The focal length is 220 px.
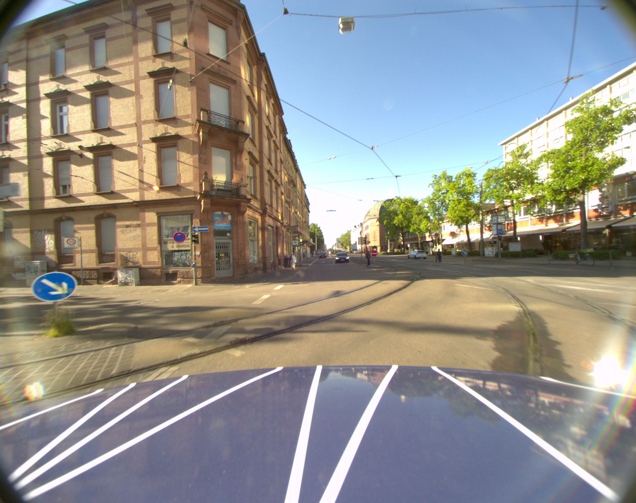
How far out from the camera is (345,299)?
1150cm

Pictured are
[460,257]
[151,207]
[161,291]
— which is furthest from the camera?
[460,257]

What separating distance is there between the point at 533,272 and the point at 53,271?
39071mm

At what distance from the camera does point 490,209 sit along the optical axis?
3072cm

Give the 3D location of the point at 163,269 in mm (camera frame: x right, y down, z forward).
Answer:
(-9071, 910, 13035)

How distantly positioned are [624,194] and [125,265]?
42250 millimetres

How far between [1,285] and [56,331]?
17.2 m

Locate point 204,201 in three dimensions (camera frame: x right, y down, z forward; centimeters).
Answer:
(-608, -277, 1185)

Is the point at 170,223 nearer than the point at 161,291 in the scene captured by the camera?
No

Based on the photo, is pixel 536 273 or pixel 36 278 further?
pixel 536 273

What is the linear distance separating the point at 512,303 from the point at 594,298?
13.2 ft

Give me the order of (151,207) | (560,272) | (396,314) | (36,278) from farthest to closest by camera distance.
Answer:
(560,272), (36,278), (151,207), (396,314)

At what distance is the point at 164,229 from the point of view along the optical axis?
43.4 ft

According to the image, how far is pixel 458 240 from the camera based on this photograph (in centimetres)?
4899

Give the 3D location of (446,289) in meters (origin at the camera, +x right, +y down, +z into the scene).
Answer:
(7.61, 2.12, 13.31)

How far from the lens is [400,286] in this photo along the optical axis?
15.2m

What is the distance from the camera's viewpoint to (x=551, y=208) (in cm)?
2325

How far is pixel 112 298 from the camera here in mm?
11206

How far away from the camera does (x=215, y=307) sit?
7569 mm

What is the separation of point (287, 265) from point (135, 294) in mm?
13822

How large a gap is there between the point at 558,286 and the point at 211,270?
20.4 metres

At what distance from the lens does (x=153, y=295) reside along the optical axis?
1129cm
